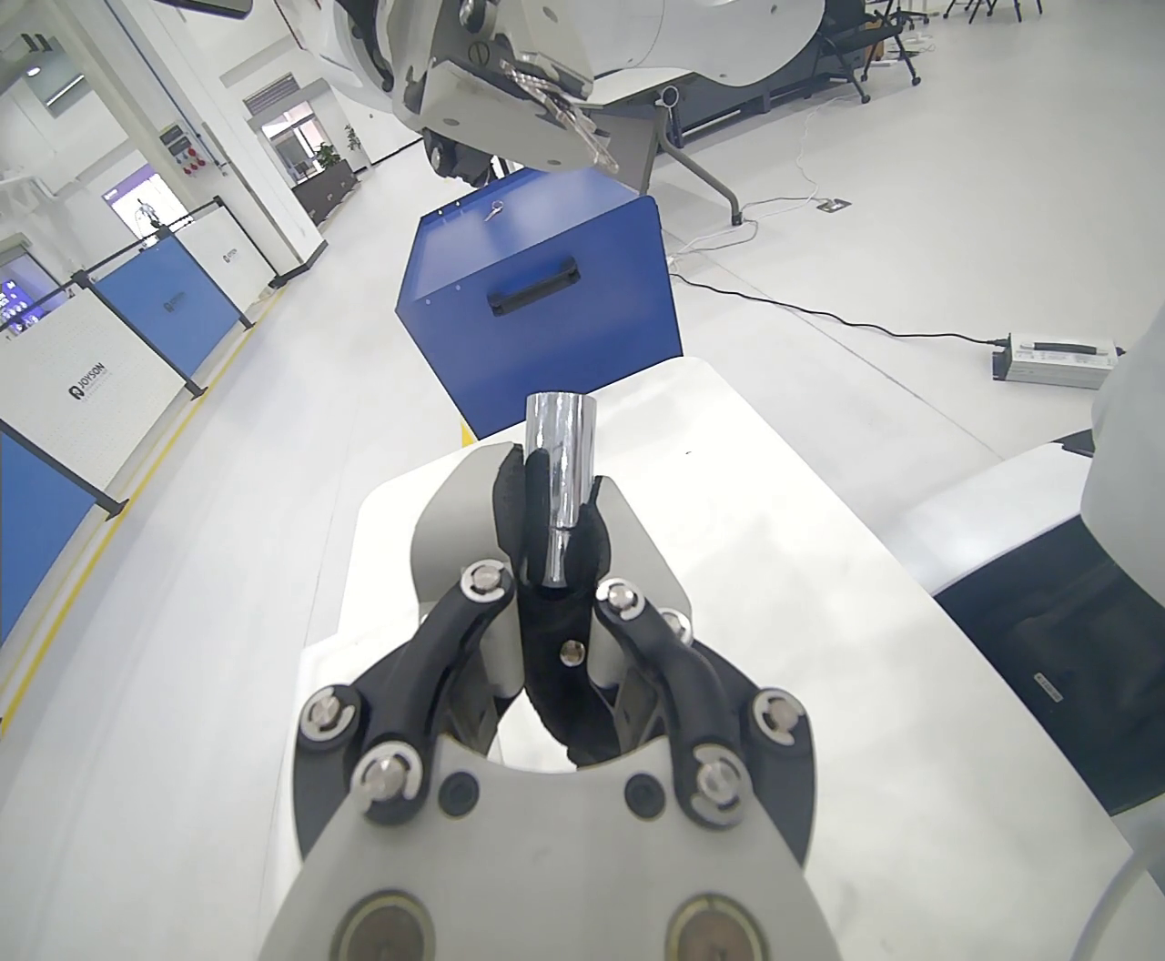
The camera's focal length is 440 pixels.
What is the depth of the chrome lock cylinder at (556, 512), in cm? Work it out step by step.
True size ≈ 5.1 cm
Edge pixels: (554, 586), (560, 391)
Apparent size = √((560 - 554)² + (586 - 391)²) = 195 px
Distance = focal length × true size / apparent size = 440 × 5.1 / 195 = 11.5 cm
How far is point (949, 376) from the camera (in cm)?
120.2
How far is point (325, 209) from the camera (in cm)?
637.7
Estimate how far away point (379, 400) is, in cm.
231.0
